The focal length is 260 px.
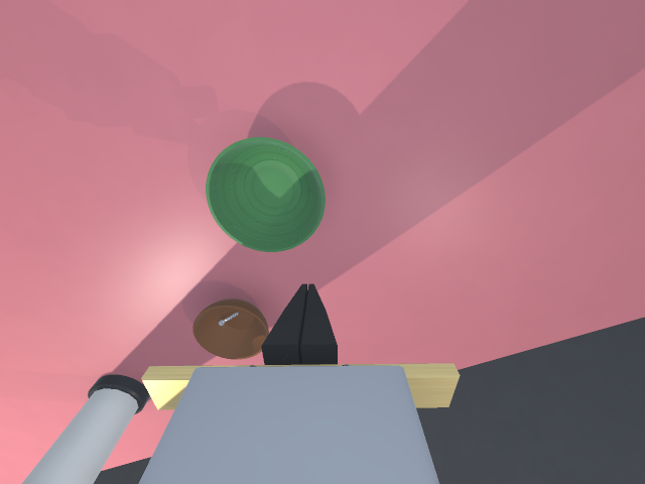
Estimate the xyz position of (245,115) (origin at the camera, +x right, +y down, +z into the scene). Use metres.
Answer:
(-0.077, -0.126, 0.257)

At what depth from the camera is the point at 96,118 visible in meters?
0.258

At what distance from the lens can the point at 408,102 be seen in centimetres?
25.3

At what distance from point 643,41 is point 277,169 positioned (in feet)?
1.166

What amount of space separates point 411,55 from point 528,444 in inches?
27.75

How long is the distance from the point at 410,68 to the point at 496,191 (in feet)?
0.542

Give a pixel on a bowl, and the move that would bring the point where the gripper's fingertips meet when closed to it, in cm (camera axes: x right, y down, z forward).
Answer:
(265, 194), offset (-5.6, -8.5, 13.8)

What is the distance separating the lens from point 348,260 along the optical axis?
13.24 inches

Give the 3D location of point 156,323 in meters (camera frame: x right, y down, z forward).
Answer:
(-0.247, 0.121, 0.384)

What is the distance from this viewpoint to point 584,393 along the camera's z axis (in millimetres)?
531

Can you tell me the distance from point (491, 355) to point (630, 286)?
8.10 inches

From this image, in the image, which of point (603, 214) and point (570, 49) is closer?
point (570, 49)

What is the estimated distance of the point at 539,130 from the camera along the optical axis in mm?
266

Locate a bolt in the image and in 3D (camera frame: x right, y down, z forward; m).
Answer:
[223, 322], at (-0.142, 0.115, 0.369)

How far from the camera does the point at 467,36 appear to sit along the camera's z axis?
230mm

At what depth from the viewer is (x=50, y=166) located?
279 mm

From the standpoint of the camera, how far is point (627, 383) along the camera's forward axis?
1.691 feet

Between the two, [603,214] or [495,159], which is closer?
[495,159]

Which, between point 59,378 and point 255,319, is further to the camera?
point 59,378
